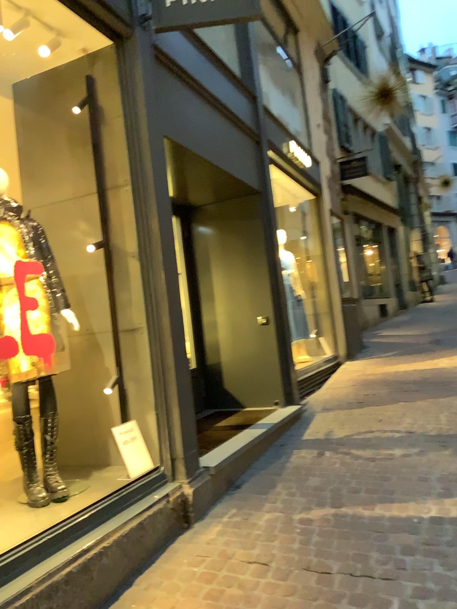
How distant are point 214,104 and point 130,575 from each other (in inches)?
139

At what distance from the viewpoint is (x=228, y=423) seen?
4336 mm

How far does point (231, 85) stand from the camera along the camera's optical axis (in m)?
4.73

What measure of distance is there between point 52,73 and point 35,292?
1747mm

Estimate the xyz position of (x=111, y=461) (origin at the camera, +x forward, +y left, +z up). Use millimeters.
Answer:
(3188, 729, -1032)

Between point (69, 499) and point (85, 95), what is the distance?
8.12ft

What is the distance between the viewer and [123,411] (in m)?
3.17

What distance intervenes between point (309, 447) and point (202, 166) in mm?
2414

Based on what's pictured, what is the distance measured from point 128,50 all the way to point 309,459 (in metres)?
3.04

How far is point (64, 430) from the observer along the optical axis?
322 cm

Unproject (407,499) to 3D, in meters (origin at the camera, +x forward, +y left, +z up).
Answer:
(2.86, -1.02, -1.14)

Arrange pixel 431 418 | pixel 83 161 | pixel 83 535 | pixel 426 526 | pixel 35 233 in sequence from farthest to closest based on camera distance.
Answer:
pixel 431 418
pixel 83 161
pixel 35 233
pixel 426 526
pixel 83 535

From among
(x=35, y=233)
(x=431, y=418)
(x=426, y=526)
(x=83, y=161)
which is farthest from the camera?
(x=431, y=418)

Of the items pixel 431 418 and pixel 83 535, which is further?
pixel 431 418

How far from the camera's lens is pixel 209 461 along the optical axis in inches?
136

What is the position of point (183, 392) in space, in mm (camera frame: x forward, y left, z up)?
(3160, 276, -592)

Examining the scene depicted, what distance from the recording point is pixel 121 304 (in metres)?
3.18

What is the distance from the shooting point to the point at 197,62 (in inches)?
168

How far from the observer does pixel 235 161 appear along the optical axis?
4617 millimetres

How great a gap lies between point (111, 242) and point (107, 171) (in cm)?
47

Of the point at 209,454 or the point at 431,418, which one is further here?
the point at 431,418

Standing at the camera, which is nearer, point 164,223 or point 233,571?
point 233,571

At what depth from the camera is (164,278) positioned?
312cm
